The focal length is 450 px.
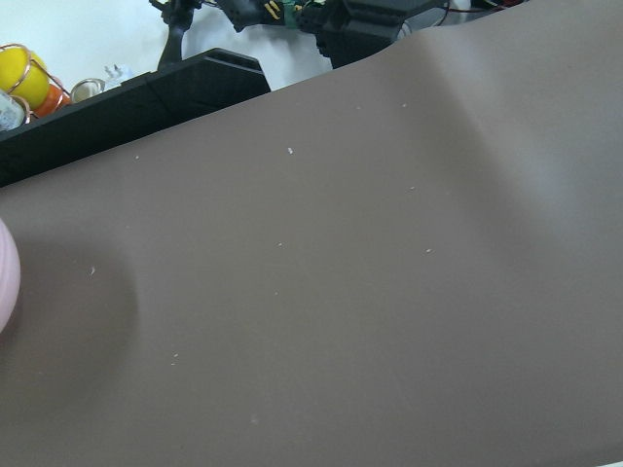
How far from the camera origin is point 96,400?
1.220ft

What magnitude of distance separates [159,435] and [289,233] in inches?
7.49

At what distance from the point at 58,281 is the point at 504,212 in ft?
1.31

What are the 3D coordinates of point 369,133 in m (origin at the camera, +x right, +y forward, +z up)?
(0.053, 0.415, 0.094)

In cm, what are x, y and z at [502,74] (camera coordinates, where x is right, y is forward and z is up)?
(17.3, 41.0, 14.7)

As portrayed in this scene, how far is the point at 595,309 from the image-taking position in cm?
32.3

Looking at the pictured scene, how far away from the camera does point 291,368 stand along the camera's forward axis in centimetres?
35.0

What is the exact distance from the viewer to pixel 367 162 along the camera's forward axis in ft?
1.33

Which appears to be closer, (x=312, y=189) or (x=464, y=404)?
(x=464, y=404)

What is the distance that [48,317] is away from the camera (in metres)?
0.41

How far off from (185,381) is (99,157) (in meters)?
0.26

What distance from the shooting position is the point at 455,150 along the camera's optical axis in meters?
0.39

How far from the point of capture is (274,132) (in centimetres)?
43.6

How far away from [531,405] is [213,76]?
393 millimetres

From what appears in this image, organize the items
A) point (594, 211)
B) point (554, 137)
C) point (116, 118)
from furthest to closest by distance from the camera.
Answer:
point (116, 118) > point (554, 137) > point (594, 211)

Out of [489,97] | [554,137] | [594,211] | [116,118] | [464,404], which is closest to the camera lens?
[464,404]

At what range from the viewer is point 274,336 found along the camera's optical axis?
36.2 centimetres

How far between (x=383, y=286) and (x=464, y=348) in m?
0.07

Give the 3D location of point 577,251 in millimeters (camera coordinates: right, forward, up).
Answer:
(200, 340, -12)

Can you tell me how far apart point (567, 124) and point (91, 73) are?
607 millimetres

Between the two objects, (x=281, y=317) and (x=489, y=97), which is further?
(x=489, y=97)

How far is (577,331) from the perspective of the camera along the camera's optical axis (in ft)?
1.05

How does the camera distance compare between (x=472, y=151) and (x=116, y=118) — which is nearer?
(x=472, y=151)
